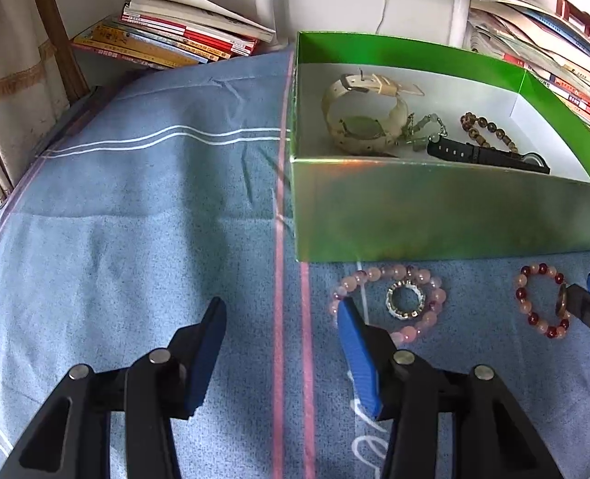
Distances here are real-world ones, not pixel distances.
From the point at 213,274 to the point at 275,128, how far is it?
0.14 metres

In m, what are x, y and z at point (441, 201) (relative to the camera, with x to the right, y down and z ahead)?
(0.064, -0.016, 0.110)

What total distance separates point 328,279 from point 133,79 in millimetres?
441

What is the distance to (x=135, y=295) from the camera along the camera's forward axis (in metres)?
0.15

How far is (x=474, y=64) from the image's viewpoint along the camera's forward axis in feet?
0.68

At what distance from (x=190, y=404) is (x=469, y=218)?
0.447 feet

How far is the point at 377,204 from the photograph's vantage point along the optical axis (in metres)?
0.11

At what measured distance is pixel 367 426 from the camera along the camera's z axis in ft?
0.34

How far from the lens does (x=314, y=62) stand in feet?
0.77

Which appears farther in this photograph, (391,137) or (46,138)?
(46,138)

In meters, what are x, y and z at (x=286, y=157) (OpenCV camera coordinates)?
(-0.006, -0.062, 0.208)

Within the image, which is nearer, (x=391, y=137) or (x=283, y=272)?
(x=283, y=272)

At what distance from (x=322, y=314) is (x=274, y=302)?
1.00 inches

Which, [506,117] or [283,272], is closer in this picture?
[283,272]

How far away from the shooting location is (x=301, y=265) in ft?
0.51

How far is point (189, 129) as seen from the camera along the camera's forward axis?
0.23 meters

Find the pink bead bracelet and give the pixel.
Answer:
[389, 302]

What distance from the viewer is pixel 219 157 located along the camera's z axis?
21.3 cm
